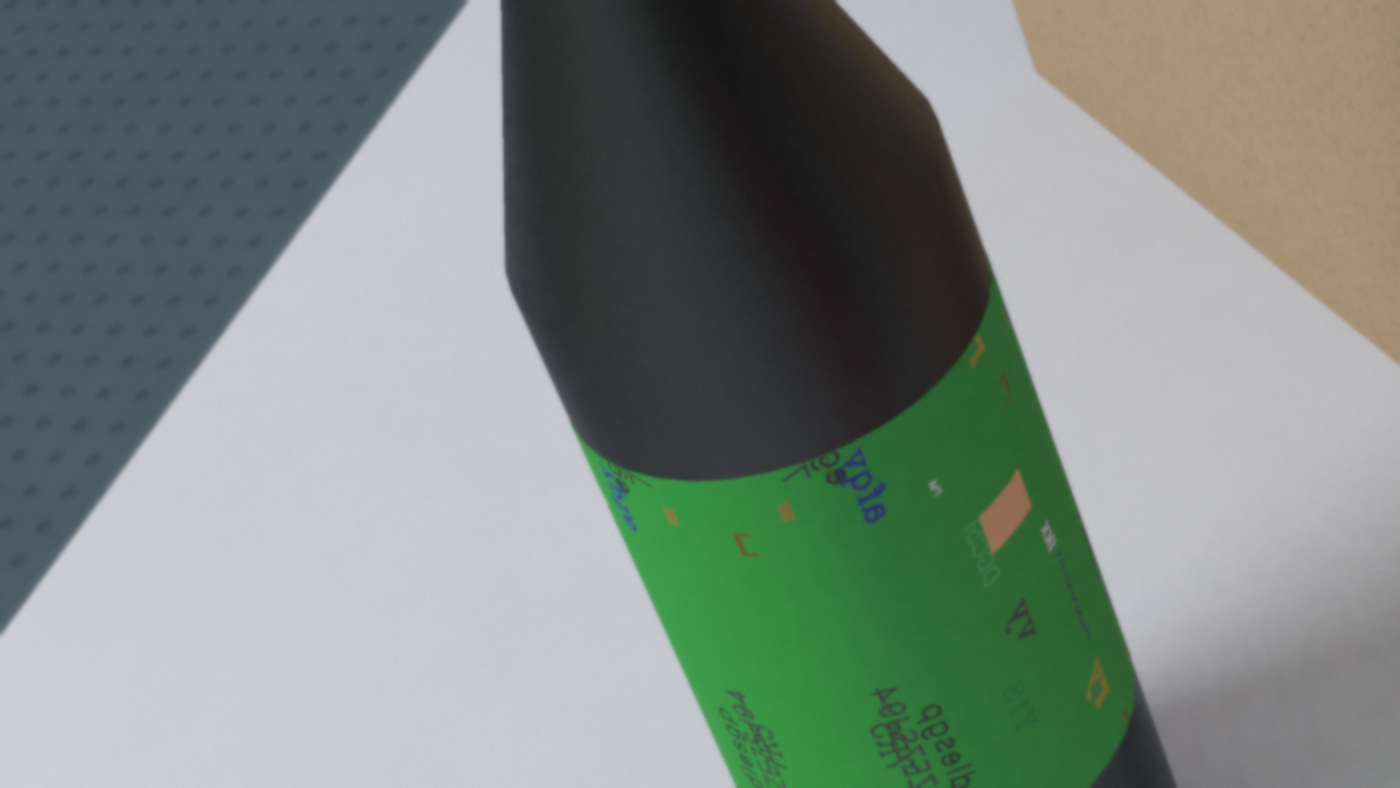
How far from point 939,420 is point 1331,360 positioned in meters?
0.177

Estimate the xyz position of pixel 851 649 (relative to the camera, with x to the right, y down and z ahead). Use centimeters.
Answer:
(2.0, 3.4, 50.2)

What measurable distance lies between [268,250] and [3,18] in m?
0.441

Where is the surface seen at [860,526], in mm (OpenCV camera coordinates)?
(21, 17, 490)

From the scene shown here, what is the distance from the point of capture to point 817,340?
0.473 m

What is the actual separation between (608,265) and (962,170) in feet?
0.865

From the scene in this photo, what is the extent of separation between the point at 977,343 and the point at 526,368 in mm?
241

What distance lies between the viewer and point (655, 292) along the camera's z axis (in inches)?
18.50

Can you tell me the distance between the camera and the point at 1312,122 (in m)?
0.618

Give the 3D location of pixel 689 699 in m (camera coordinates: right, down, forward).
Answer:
(-0.002, 0.051, 0.634)

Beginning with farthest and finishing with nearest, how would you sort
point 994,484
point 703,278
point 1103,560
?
1. point 1103,560
2. point 994,484
3. point 703,278

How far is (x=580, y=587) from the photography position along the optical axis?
2.188ft

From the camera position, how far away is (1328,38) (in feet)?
1.943

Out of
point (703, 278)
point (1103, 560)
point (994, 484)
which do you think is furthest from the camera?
point (1103, 560)

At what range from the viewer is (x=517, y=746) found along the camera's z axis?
64.0cm

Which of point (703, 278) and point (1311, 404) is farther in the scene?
point (1311, 404)

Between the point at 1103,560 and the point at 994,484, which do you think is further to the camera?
the point at 1103,560

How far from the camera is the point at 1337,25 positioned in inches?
23.06

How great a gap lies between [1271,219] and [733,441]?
207 mm

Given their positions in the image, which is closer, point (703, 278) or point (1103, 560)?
point (703, 278)

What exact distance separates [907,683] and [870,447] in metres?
0.039

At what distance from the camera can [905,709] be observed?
0.509 m

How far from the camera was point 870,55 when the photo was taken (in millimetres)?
481
